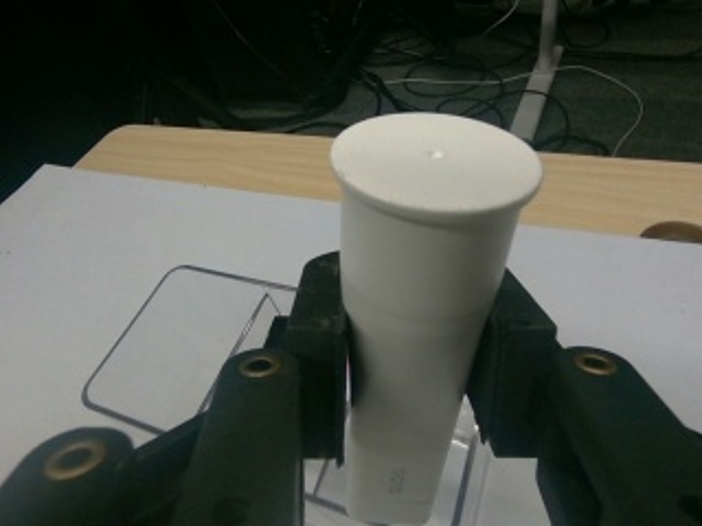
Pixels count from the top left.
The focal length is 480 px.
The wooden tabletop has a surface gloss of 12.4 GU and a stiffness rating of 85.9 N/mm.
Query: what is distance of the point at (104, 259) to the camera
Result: 35.9 centimeters
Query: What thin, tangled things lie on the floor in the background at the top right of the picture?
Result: cables
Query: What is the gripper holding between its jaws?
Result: a white tapered cylindrical object
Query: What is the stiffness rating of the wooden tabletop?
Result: 85.9 N/mm
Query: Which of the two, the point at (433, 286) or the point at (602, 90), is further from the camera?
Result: The point at (602, 90)
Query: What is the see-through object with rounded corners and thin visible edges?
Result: a clear plastic box or tray
